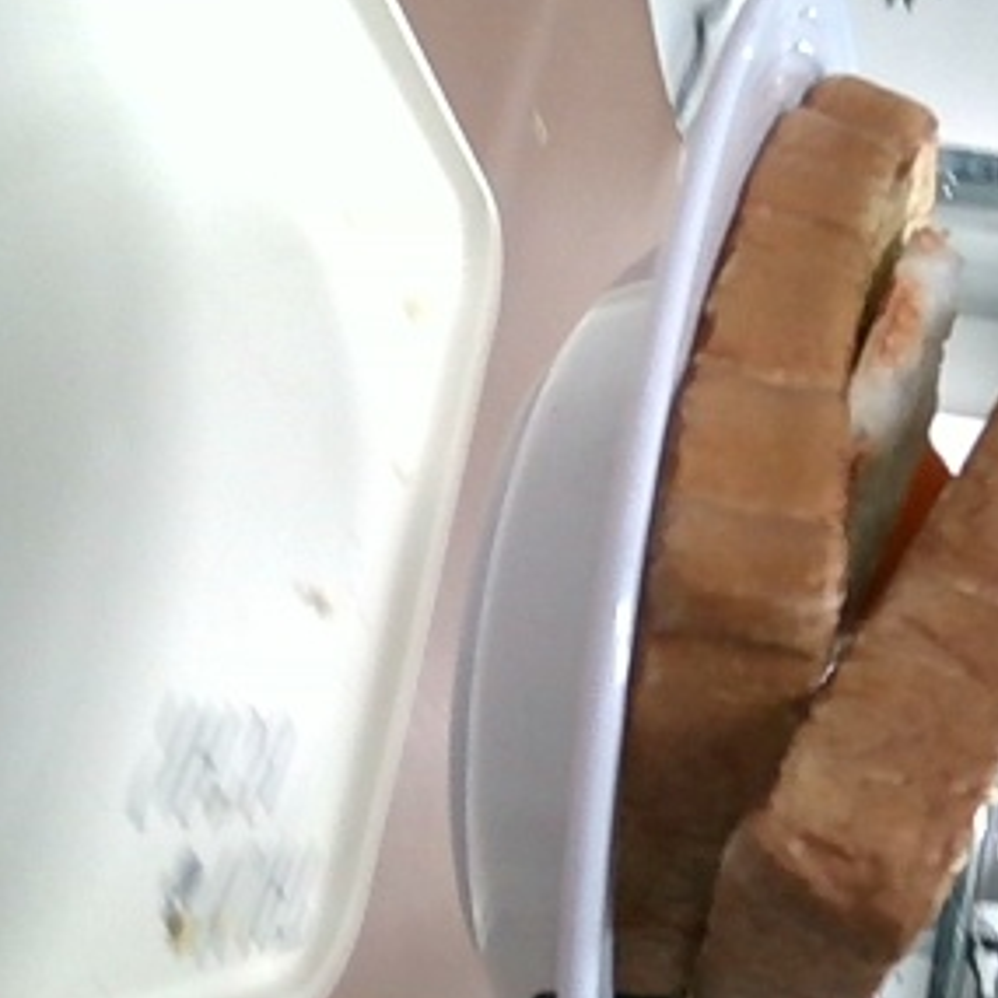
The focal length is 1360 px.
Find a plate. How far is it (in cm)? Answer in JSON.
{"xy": [565, 565], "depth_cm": 12.8}
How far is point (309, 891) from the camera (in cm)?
42.4
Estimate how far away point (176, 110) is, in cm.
26.7
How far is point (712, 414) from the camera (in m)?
0.13
